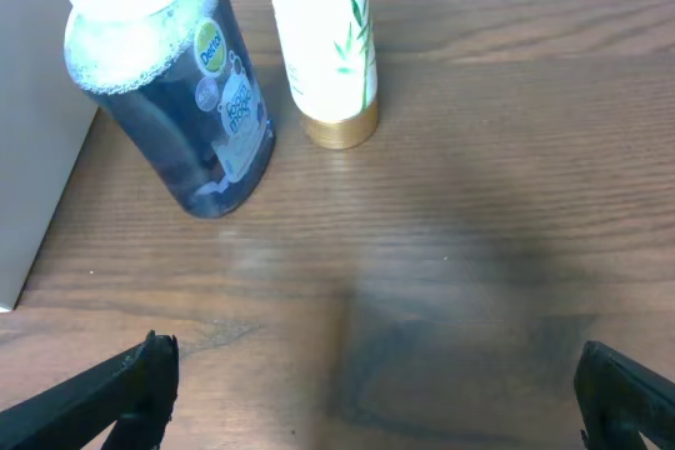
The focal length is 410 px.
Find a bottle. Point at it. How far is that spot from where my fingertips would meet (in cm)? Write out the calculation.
Where the fingertips would meet: pixel (374, 372), depth ≈ 9.5 cm
Bottle: pixel (158, 63), depth ≈ 15.1 cm
Forward = object depth - fingertip depth = 15.1 - 9.5 = 5.6 cm
Right of the fingertips ≈ -8.1 cm
Down from the fingertips ≈ -9.5 cm
Distance = √(forward² + right² + down²) = √(5.6² + (-8.1)² + (-9.5)²) = 13.7 cm
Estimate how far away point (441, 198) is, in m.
0.222
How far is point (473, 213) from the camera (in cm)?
21.6
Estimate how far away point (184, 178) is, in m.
0.194
